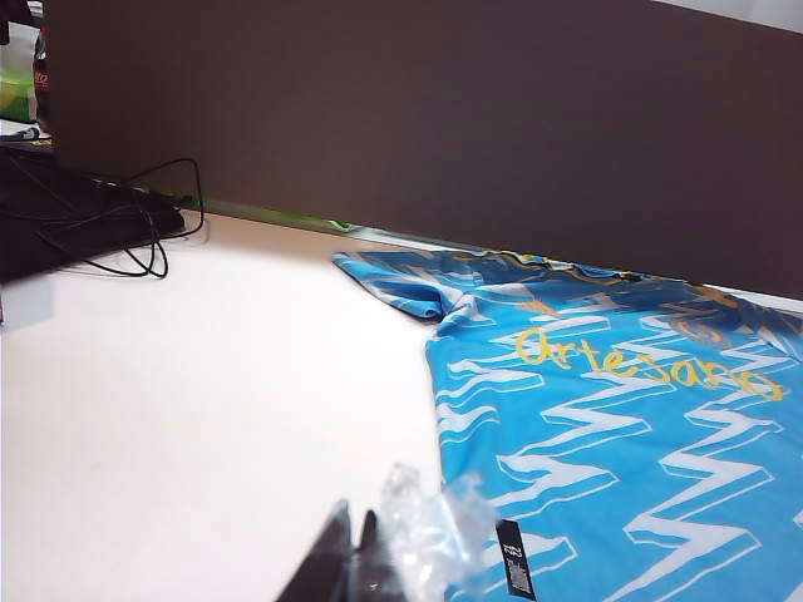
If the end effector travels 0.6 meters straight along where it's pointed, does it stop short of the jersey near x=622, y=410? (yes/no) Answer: No.
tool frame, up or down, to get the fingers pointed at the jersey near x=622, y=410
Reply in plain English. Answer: In the gripper's own frame, the vertical direction toward the jersey near x=622, y=410 is down.
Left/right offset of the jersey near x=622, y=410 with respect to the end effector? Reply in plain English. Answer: The lateral shift required before the jaws line up with the jersey near x=622, y=410 is 183 millimeters right.
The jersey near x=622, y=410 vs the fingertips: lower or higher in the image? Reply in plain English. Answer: The jersey near x=622, y=410 is higher in the image.
